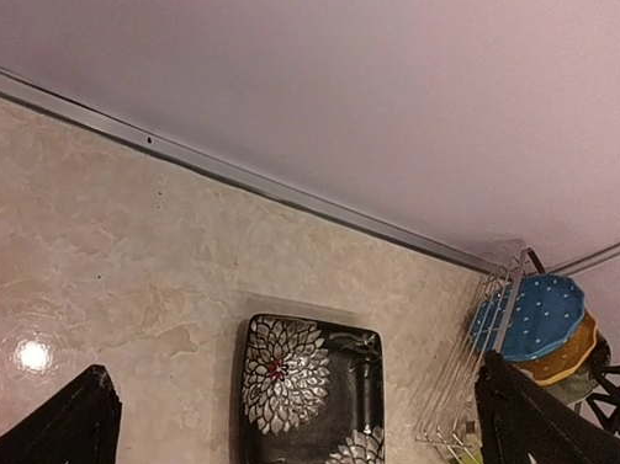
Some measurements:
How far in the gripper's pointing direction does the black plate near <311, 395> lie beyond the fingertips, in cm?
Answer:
22.4 centimeters.
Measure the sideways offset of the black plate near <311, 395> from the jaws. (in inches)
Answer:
Right 0.9 inches.
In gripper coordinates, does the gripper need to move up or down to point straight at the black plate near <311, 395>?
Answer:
Down.
